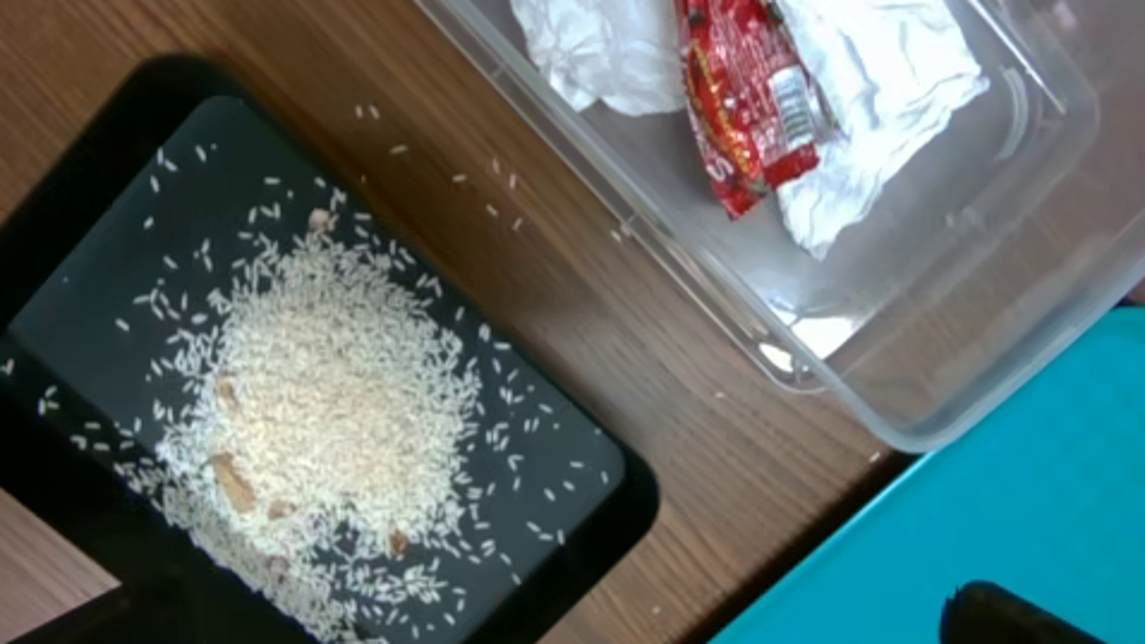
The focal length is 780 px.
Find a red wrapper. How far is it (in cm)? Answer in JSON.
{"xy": [746, 75], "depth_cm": 31.3}
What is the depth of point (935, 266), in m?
0.356
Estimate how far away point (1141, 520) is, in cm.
38.5
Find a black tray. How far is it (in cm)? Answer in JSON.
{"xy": [176, 154], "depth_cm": 33.1}
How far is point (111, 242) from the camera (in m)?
0.335
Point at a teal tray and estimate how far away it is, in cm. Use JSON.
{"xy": [1129, 501], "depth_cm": 38.3}
